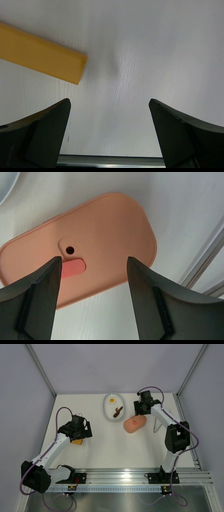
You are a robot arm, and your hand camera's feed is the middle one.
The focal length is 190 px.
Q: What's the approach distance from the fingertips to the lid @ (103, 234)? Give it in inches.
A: about 2.1 in
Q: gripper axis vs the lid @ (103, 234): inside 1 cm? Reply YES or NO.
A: NO
